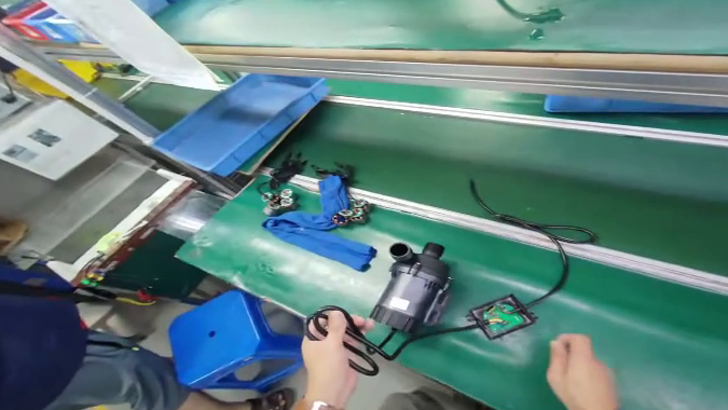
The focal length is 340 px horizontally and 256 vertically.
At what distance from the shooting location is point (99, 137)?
137.2 cm

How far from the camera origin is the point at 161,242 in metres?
1.188

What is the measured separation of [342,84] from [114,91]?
217.4 centimetres

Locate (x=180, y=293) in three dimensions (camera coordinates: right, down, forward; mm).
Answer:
(-677, 434, 1297)

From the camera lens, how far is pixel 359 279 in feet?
2.537

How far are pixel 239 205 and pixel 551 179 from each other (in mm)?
867

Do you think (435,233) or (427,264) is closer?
(427,264)

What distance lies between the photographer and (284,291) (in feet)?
2.677

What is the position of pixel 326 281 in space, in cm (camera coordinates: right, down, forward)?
(-8.5, 23.9, 79.7)

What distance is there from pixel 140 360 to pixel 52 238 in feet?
2.210

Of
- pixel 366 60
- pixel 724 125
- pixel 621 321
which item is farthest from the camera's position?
pixel 724 125

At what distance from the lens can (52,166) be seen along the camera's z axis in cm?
126.1

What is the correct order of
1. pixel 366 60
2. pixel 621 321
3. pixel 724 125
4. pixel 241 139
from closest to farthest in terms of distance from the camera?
pixel 366 60 < pixel 621 321 < pixel 724 125 < pixel 241 139

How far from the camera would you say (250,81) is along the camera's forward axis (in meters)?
1.349

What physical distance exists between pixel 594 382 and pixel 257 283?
2.338 feet

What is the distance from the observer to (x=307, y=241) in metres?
0.865

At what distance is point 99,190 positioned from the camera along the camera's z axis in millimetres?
1327

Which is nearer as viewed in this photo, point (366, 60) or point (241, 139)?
point (366, 60)

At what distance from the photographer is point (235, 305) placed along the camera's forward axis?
47.67 inches

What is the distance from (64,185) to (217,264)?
0.909 meters

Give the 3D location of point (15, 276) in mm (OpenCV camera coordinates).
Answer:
(-1668, 454, 1736)

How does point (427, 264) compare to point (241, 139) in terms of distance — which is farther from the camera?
point (241, 139)

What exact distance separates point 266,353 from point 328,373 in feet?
2.813
